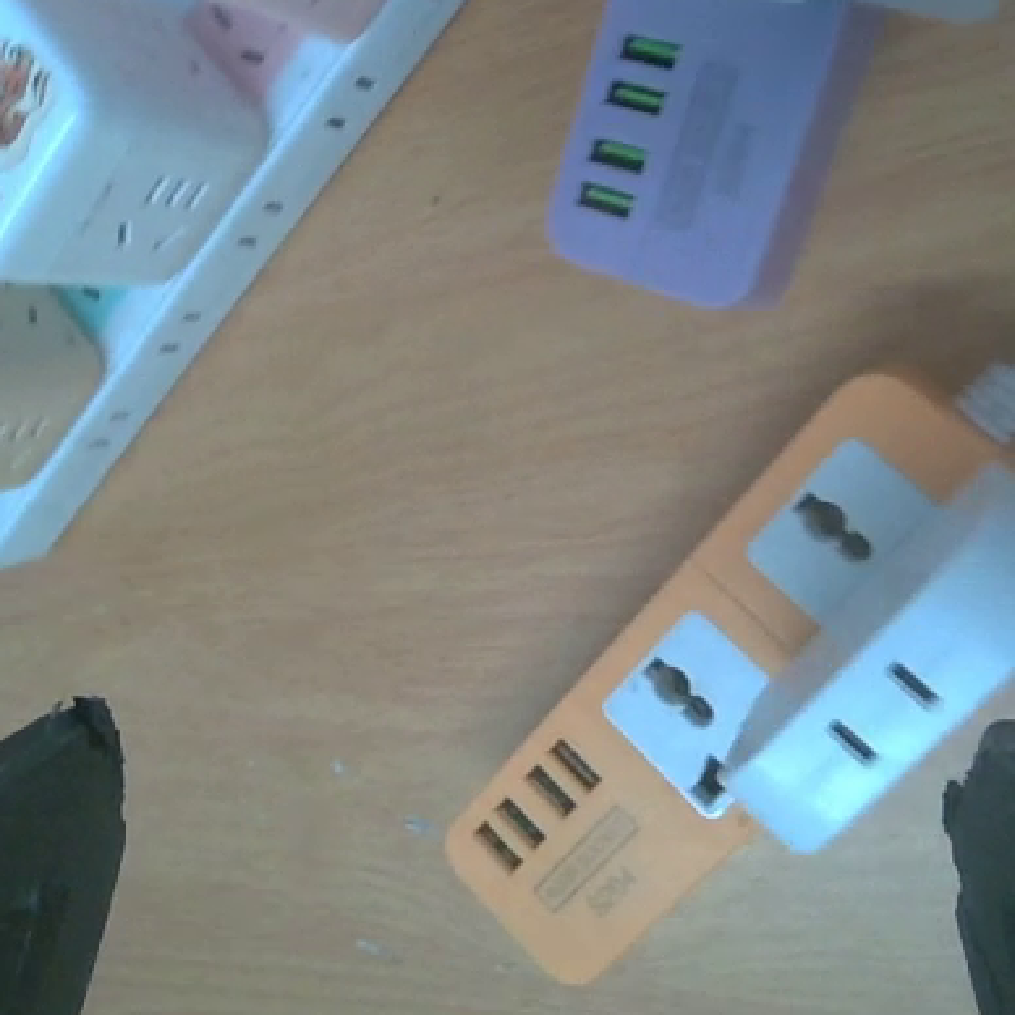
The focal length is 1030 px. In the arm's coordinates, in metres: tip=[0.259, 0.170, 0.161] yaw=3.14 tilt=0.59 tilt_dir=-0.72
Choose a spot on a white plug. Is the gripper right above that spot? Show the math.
White plug: at (932, 636)
Where the gripper would land: (817, 537)
Error right in the picture ≈ 0.028 m
Error up in the picture ≈ -0.001 m
Picture right, in the arm's axes = (cos(yaw), sin(yaw)) = (cos(3.14), sin(3.14)) = (-1.000, 0.002)
Picture up, in the arm's axes = (-sin(yaw), cos(yaw)) = (-0.002, -1.000)
Move = error right · picture right + error up · picture up = 0.028 · (-1.000, 0.002) + (-0.001) · (-0.002, -1.000) = (-0.028, 0.001) m
New position = tip + move = (0.259, 0.170) + (-0.028, 0.001) = (0.231, 0.171) m
Distance to move = √((-0.028)² + 0.001²) = 0.028 m
Lined up (within 0.02 m)? 0.028 ≥ 0.02, so no
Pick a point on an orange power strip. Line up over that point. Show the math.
Orange power strip: at (576, 846)
Where the gripper would land: (817, 537)
Error right in the picture ≈ -0.051 m
Error up in the picture ≈ -0.075 m
Picture right, in the arm's axes = (cos(yaw), sin(yaw)) = (cos(3.14), sin(3.14)) = (-1.000, 0.002)
Picture up, in the arm's axes = (-sin(yaw), cos(yaw)) = (-0.002, -1.000)
Move = error right · picture right + error up · picture up = -0.051 · (-1.000, 0.002) + (-0.075) · (-0.002, -1.000) = (0.051, 0.075) m
New position = tip + move = (0.259, 0.170) + (0.051, 0.075) = (0.310, 0.245) m
Distance to move = √(0.051² + 0.075²) = 0.091 m
Already lined up (within 0.02 m)? 0.091 ≥ 0.02, so no
